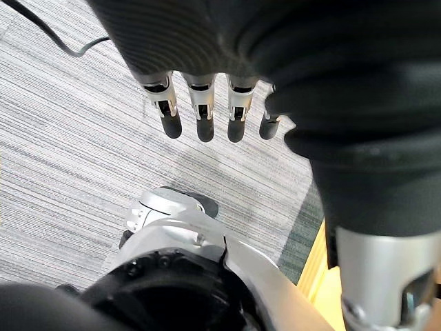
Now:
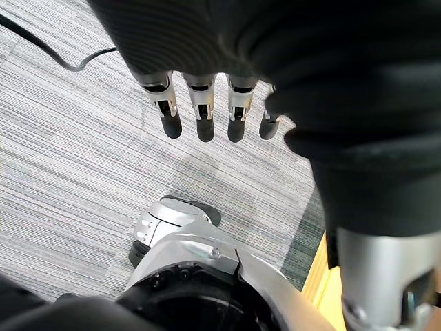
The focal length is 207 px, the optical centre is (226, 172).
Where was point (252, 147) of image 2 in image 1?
[251, 138]
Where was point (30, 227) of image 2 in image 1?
[25, 219]
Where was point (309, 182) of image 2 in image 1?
[307, 173]
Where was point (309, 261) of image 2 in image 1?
[307, 252]
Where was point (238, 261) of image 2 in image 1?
[225, 248]
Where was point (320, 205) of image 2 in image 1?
[319, 197]
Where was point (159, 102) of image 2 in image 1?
on the gripper
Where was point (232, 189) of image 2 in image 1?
[230, 180]
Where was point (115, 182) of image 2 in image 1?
[110, 173]
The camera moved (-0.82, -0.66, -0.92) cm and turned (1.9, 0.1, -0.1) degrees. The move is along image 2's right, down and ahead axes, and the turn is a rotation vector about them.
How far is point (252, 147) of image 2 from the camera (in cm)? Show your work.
Same point in image 1: (251, 138)
Lens distortion: small
Corrected for the turn = (251, 138) rotated by (-1.9, -0.1, 0.1) degrees = (251, 145)
Disparity in y = 145 - 147 = -2 px, too small to triangulate
Estimated depth ≈ 64.0 cm
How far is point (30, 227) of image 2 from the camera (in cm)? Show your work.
Same point in image 1: (25, 219)
Lens distortion: small
Corrected for the turn = (25, 219) rotated by (-1.9, -0.1, 0.1) degrees = (23, 226)
Disparity in x = 23 - 30 = -7 px, too small to triangulate
Estimated depth ≈ 48.3 cm
